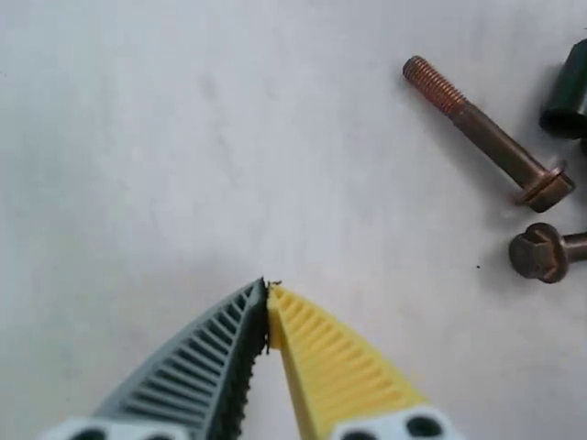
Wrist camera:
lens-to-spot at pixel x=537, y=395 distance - 13.9 centimetres
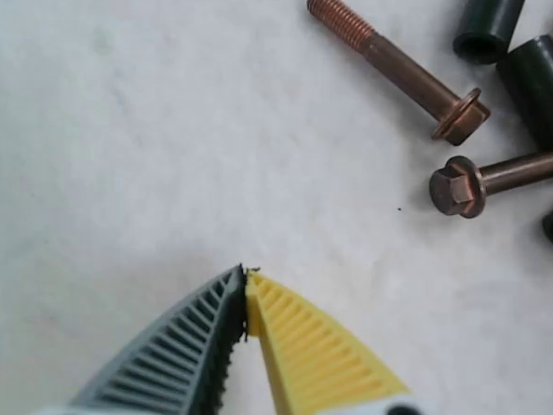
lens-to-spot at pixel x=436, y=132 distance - 14.5 centimetres
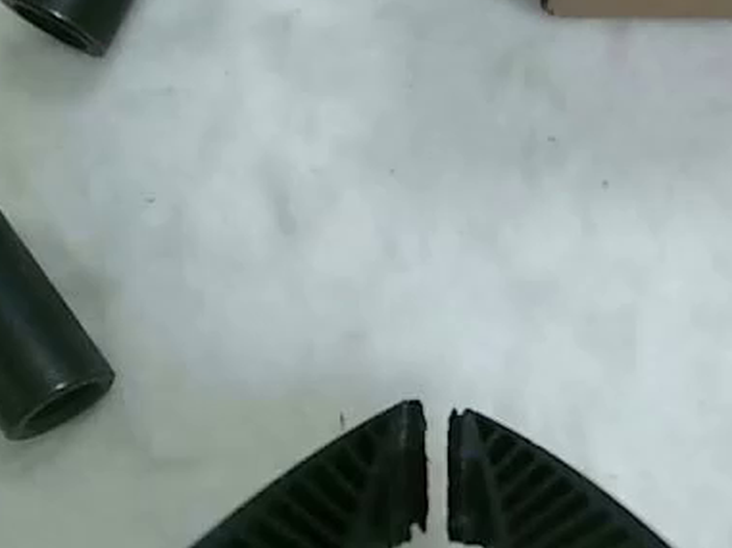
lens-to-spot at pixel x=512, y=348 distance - 19.0 centimetres
